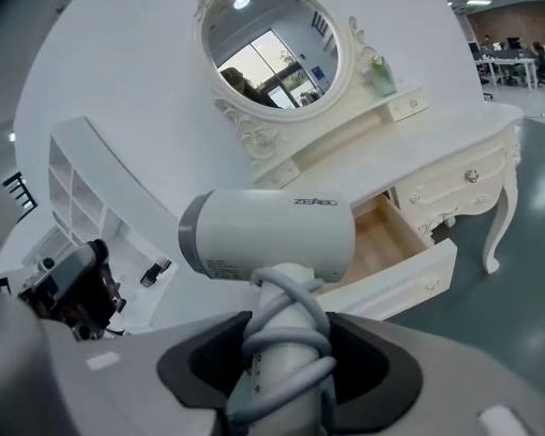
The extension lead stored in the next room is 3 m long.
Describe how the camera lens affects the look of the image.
The image has a strong wide-angle distortion that makes the furniture look tilted and curved.
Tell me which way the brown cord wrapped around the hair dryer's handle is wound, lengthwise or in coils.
The cord is wound in coils, but it is grey rather than brown.
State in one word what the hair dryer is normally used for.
Drying
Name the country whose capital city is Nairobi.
Kenya
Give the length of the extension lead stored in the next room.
3 m
Please tell me the depth of the dryer located at [266, 237] as seen from the camera. Report lengths in meters. Digits only.
0.100
